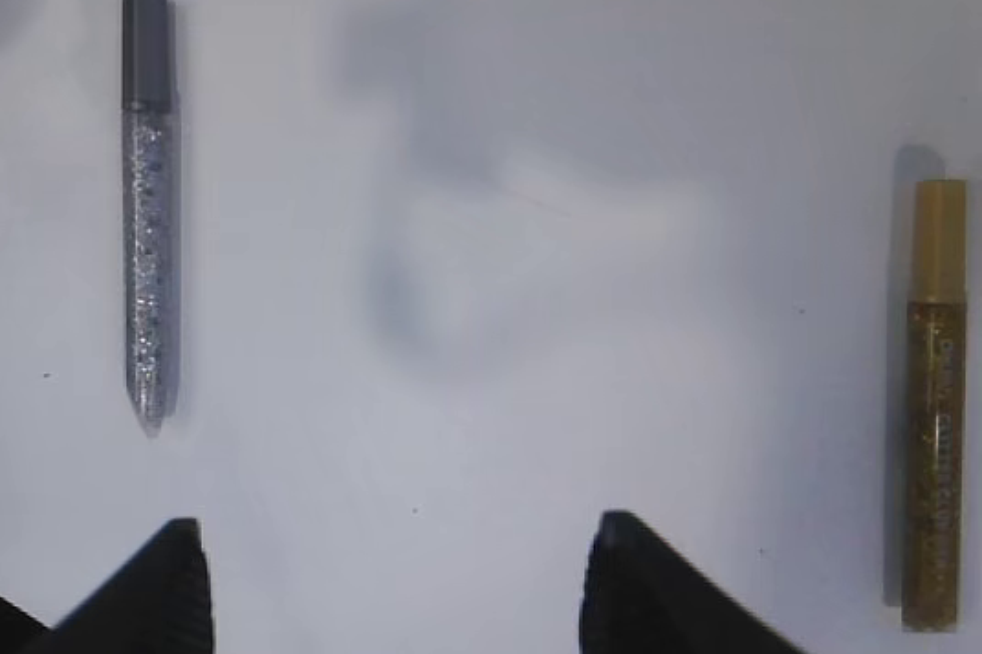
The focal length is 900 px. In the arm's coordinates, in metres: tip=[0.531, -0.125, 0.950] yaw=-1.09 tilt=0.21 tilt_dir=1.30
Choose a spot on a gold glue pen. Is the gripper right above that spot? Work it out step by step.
Gold glue pen: pixel (927, 405)
Going straight down, the gripper lands at: (462, 295)
Offset right in the picture ≈ 0.127 m
Offset up in the picture ≈ -0.023 m
Picture right, in the arm's axes = (cos(yaw), sin(yaw)) = (cos(-1.09), sin(-1.09)) = (0.462, -0.887)
Picture up, in the arm's axes = (-sin(yaw), cos(yaw)) = (0.887, 0.462)
Move = offset right × picture right + offset up × picture up = 0.127 × (0.462, -0.887) + (-0.023) × (0.887, 0.462) = (0.038, -0.123) m
Target = tip + move = (0.531, -0.125) + (0.038, -0.123) = (0.569, -0.248) m
Distance to move = √(0.038² + (-0.123)²) = 0.129 m
Lined up (within 0.02 m)? 0.129 ≥ 0.02, so no
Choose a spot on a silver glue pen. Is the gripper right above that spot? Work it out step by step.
Silver glue pen: pixel (145, 202)
Going straight down, the gripper lands at: (462, 295)
Offset right in the picture ≈ -0.092 m
Offset up in the picture ≈ 0.027 m
Picture right, in the arm's axes = (cos(yaw), sin(yaw)) = (cos(-1.09), sin(-1.09)) = (0.462, -0.887)
Picture up, in the arm's axes = (-sin(yaw), cos(yaw)) = (0.887, 0.462)
Move = offset right × picture right + offset up × picture up = -0.092 × (0.462, -0.887) + 0.027 × (0.887, 0.462) = (-0.019, 0.094) m
Target = tip + move = (0.531, -0.125) + (-0.019, 0.094) = (0.512, -0.031) m
Distance to move = √((-0.019)² + 0.094²) = 0.096 m
Lined up (within 0.02 m)? 0.096 ≥ 0.02, so no
